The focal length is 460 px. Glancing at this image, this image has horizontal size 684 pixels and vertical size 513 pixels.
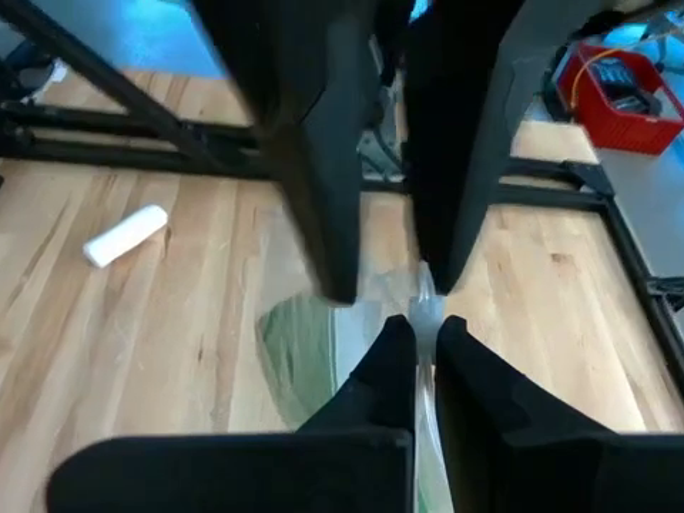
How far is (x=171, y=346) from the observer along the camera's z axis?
0.419 metres

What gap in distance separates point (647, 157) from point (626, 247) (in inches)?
78.92

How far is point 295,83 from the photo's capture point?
0.241 feet

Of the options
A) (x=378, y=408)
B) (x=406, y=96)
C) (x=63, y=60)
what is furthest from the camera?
(x=63, y=60)

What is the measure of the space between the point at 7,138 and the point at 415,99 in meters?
0.542

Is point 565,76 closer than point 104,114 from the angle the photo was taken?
No

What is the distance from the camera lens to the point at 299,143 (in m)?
0.079

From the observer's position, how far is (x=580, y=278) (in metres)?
0.525

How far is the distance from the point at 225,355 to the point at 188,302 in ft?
0.216

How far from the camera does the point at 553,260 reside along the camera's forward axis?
21.13 inches

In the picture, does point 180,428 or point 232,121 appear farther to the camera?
point 232,121

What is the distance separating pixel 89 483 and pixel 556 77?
2.675m

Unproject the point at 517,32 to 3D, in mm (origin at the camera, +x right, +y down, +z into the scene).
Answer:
(33, -42, 84)

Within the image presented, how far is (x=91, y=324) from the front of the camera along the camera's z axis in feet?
1.388

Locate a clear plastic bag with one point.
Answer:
[419,307]

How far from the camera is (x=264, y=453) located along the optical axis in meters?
0.035

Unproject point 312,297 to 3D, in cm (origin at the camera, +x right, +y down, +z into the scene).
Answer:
(-2.8, 4.1, 46.6)

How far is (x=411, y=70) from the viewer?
0.362ft
